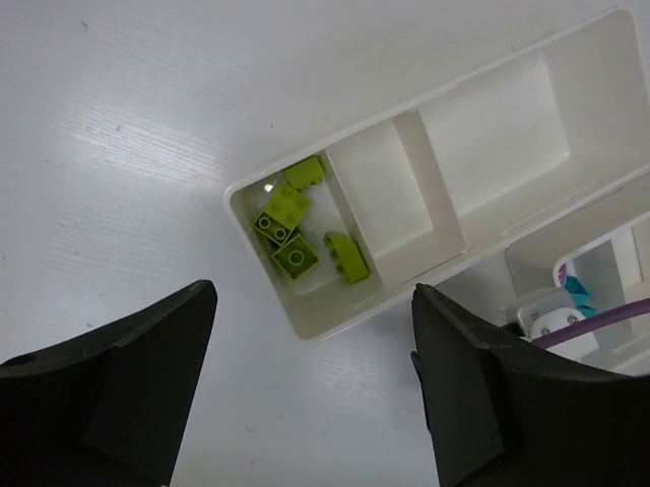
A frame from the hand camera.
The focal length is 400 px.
[request] Fingertips to the green lego @ <343, 251>, what's the distance? Report lengths in inches.
[reply] roughly 8.7 inches
[request] How far does the arm still need to advance before the fingertips are even with the smaller lime lego @ <297, 258>? Report lengths in inches.
[reply] roughly 5.4 inches
[request] Is the smaller lime lego @ <297, 258> sitting left or right of the fingertips?
[reply] left
